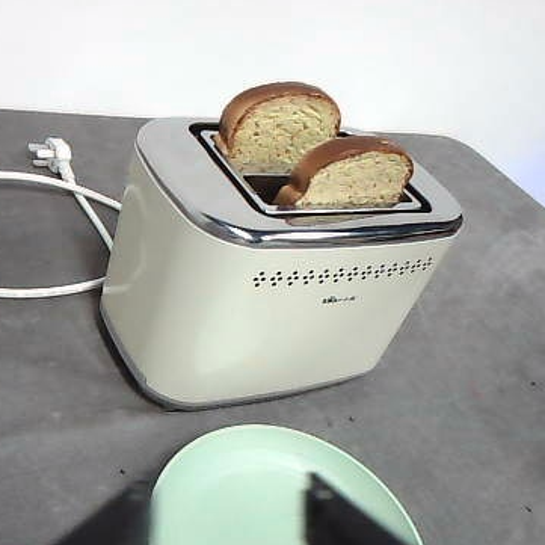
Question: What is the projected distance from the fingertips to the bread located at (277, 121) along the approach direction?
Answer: 40.8 cm from the fingertips.

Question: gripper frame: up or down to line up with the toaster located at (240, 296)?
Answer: In gripper coordinates, the vertical direction toward the toaster located at (240, 296) is down.

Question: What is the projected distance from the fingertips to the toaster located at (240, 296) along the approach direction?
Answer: 32.1 cm from the fingertips.

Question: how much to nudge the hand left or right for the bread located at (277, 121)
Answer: Roughly 3.4 cm to the right for the bread located at (277, 121).

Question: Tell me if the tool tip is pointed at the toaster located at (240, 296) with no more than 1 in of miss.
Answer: no

